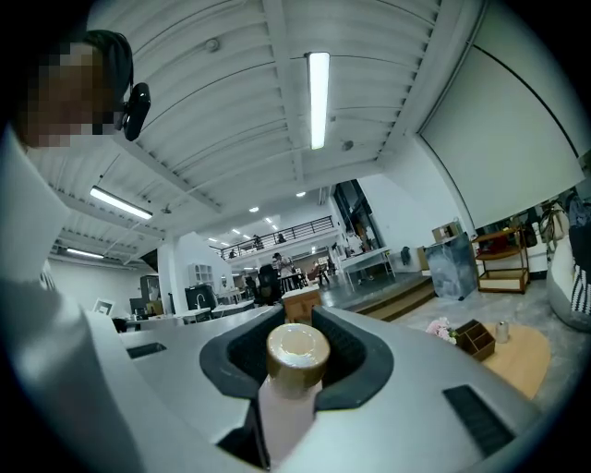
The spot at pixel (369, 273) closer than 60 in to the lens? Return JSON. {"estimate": false}
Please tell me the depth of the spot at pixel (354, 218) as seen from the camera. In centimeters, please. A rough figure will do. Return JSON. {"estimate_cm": 557}
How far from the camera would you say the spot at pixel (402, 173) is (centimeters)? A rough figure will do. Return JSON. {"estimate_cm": 228}
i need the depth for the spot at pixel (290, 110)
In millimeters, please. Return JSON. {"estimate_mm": 1328}
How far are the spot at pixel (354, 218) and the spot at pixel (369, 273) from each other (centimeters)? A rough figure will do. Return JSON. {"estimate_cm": 261}
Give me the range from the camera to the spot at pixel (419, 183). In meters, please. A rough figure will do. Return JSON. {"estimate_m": 1.94}
